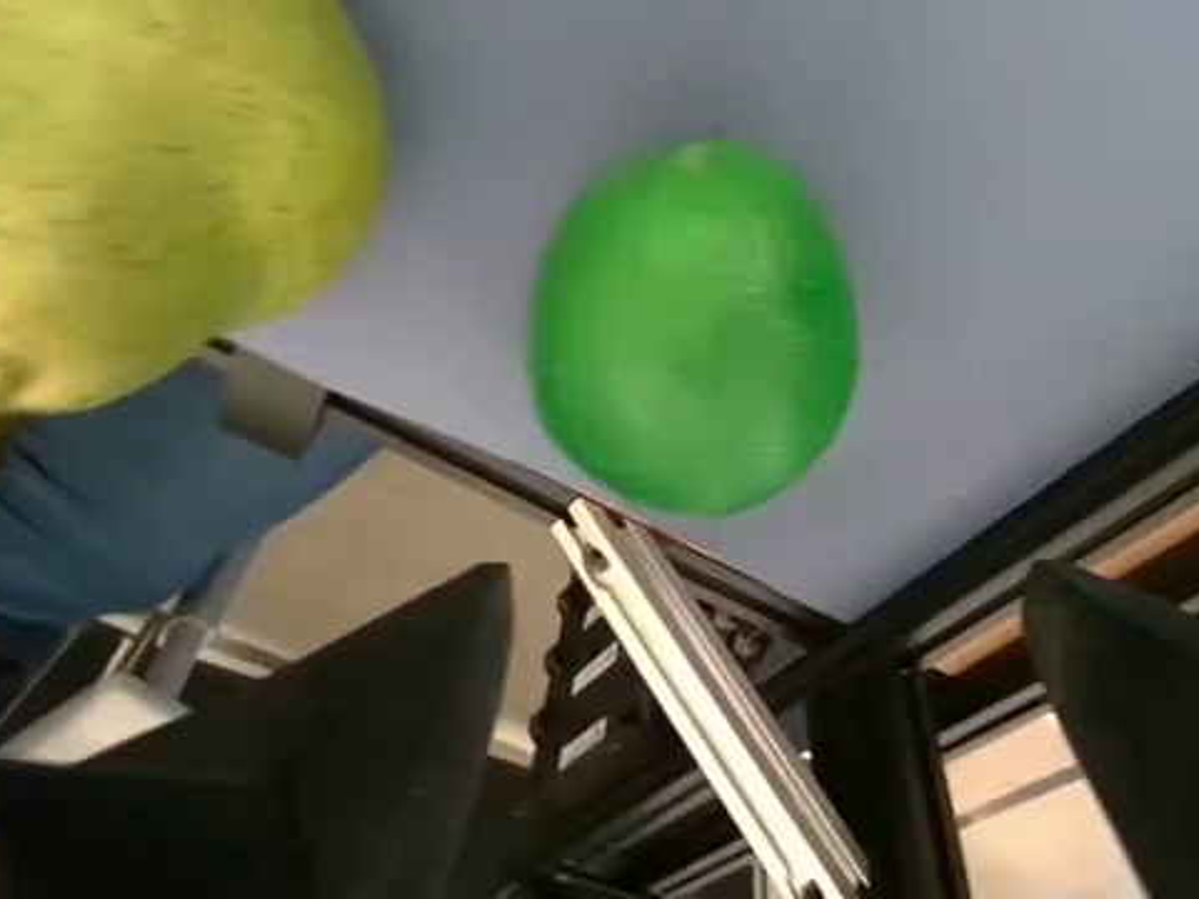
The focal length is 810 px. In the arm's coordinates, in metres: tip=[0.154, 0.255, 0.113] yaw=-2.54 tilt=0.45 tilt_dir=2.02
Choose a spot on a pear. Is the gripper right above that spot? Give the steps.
Pear: at (116, 201)
Going straight down, the gripper lands at: (771, 356)
Offset right in the picture ≈ -0.097 m
Offset up in the picture ≈ 0.033 m
Picture right, in the arm's axes = (cos(yaw), sin(yaw)) = (cos(-2.54), sin(-2.54)) = (-0.824, -0.566)
Picture up, in the arm's axes = (-sin(yaw), cos(yaw)) = (0.566, -0.824)
Move = offset right × picture right + offset up × picture up = -0.097 × (-0.824, -0.566) + 0.033 × (0.566, -0.824) = (0.099, 0.028) m
Goal = tip + move = (0.154, 0.255) + (0.099, 0.028) = (0.253, 0.283) m
Length of the move = √(0.099² + 0.028²) = 0.103 m
Lined up (within 0.02 m)? 0.103 ≥ 0.02, so no
